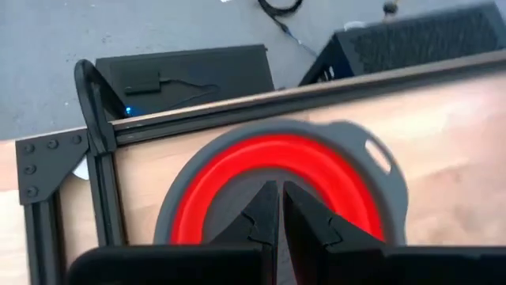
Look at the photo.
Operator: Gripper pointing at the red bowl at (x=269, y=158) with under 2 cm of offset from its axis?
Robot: no
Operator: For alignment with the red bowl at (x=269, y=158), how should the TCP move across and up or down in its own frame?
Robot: right by 0.3 cm; down by 4.5 cm
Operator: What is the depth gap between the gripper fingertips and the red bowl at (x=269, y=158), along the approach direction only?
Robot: about 14.0 cm
